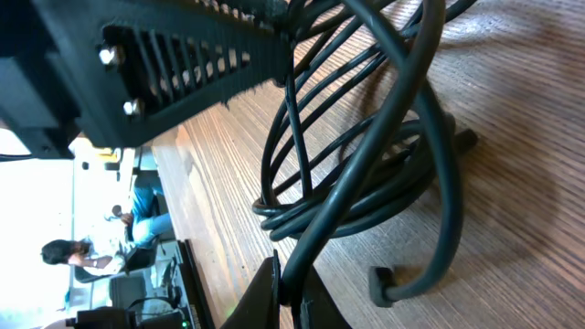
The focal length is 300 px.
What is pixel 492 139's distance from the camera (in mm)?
136

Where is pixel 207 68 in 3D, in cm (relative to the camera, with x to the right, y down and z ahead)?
(-3.2, -3.7, 11.5)

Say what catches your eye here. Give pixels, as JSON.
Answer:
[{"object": "cables", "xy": [403, 101]}]

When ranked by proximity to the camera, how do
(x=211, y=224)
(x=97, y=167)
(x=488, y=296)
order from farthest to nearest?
(x=97, y=167), (x=211, y=224), (x=488, y=296)

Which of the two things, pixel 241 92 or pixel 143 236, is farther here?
pixel 143 236

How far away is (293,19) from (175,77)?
0.059m

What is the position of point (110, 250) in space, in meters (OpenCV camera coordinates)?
(-1.433, 0.695, 2.347)

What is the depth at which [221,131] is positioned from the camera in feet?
1.311

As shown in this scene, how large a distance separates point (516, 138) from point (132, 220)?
8.130 feet

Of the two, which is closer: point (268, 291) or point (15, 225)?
point (268, 291)

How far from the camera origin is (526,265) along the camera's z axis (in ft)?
0.406

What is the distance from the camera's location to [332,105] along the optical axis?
22.5 centimetres

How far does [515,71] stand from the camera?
0.129 meters

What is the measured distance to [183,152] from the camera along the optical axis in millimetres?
553

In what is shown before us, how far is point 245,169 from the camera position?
1.114ft

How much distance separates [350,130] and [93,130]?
0.147 meters

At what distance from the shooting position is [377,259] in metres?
0.186

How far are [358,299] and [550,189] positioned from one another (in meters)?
0.128
